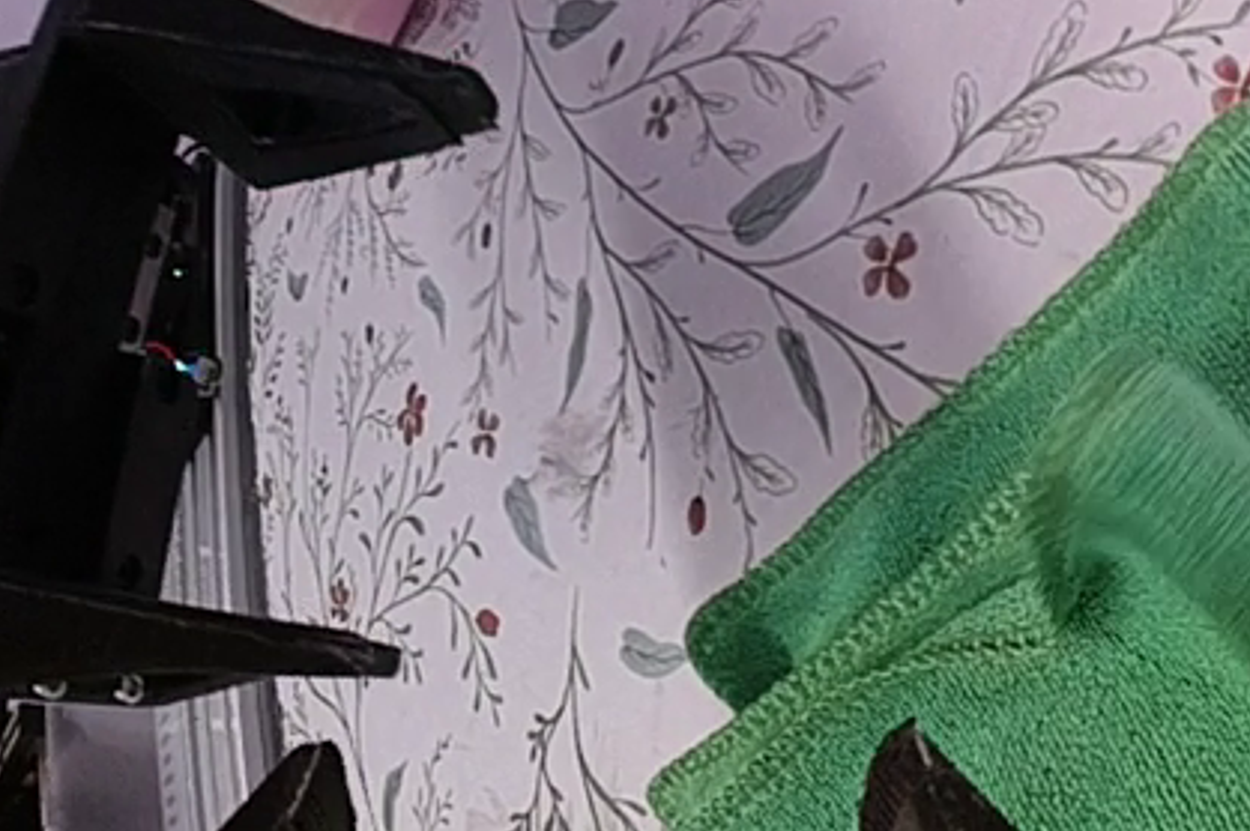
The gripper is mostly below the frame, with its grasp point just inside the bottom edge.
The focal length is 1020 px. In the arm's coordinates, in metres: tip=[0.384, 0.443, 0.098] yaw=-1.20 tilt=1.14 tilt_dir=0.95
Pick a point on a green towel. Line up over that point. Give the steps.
Green towel: at (1197, 575)
Going straight down, the gripper lands at: (987, 729)
Gap right in the picture: about 0.041 m
Gap up in the picture: about 0.017 m
Picture right, in the arm's axes = (cos(yaw), sin(yaw)) = (cos(-1.20), sin(-1.20)) = (0.362, -0.932)
Picture up, in the arm's axes = (-sin(yaw), cos(yaw)) = (0.932, 0.362)
Move = gap right * picture right + gap up * picture up = 0.041 * (0.362, -0.932) + 0.017 * (0.932, 0.362) = (0.031, -0.032) m
Goal = tip + move = (0.384, 0.443) + (0.031, -0.032) = (0.415, 0.411) m
Length of the move = sqrt(0.031^2 + (-0.032)^2) = 0.045 m
Already lined up (within 0.02 m)? 0.045 >= 0.02, so no
